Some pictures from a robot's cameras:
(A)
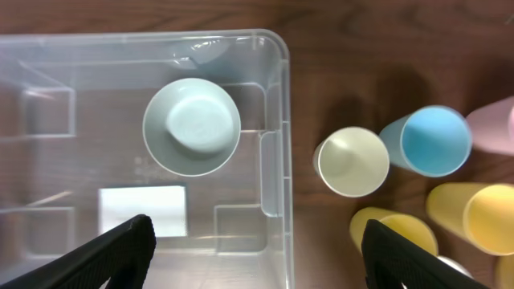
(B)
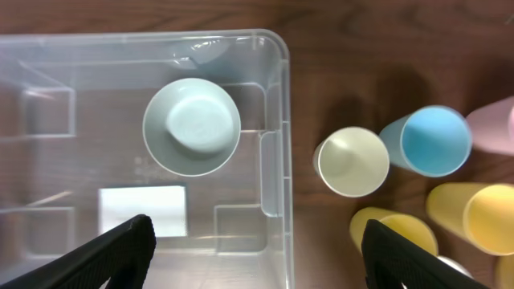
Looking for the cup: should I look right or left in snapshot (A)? right
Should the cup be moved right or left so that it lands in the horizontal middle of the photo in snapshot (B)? left
